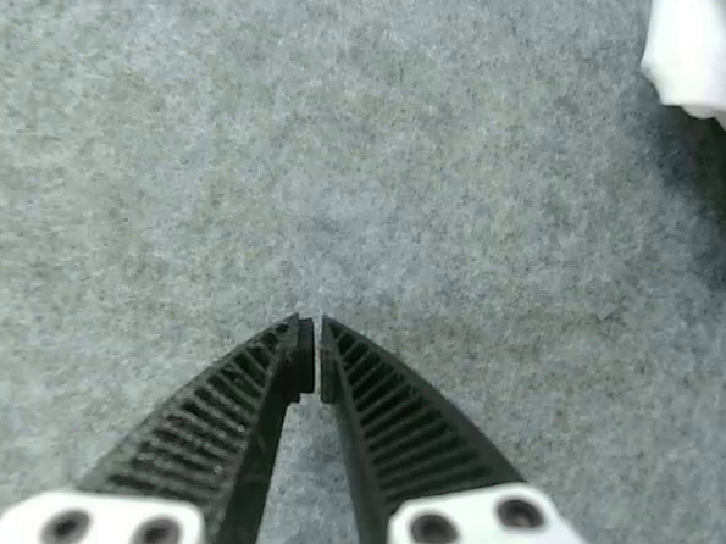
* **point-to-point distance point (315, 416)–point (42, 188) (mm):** 92
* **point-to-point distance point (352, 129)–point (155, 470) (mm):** 99
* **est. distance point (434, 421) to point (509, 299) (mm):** 60
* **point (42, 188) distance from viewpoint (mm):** 142
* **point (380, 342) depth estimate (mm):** 143
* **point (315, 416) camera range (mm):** 142
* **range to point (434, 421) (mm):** 97
